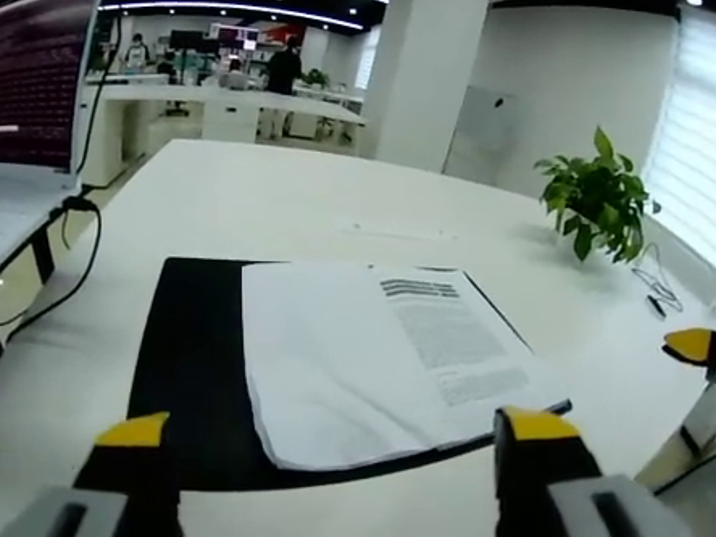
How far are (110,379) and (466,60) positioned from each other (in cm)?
329.4

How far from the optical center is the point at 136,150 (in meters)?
2.641

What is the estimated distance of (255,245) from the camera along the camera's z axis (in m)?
0.502

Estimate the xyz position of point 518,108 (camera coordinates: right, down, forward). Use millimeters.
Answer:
(1616, -1561, 2827)

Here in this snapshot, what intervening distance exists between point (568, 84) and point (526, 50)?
29.93 inches

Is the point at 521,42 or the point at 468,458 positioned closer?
the point at 468,458

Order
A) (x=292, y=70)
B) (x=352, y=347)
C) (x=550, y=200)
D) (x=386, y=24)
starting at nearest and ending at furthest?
(x=352, y=347) → (x=550, y=200) → (x=386, y=24) → (x=292, y=70)

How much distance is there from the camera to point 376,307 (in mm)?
430

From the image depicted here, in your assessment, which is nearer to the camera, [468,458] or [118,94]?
[468,458]

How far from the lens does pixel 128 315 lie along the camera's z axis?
31.1 cm

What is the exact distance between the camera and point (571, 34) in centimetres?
215.3

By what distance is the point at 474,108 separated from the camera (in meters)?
3.276

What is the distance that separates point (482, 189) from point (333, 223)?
0.880 m

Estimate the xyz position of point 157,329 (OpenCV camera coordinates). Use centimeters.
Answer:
(-21.0, 6.6, 30.8)

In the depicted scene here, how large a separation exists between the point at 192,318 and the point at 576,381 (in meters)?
0.514

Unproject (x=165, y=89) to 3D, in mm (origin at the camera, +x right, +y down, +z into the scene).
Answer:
(-1611, -1522, 2242)

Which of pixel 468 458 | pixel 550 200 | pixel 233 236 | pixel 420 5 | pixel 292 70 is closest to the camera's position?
pixel 468 458

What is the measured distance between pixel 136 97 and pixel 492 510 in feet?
8.706

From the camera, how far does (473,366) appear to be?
36.9 cm

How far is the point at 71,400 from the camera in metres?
0.203

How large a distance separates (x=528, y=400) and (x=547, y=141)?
3.057 meters

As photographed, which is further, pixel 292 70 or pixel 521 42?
pixel 292 70

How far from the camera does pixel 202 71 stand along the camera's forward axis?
14.403 feet
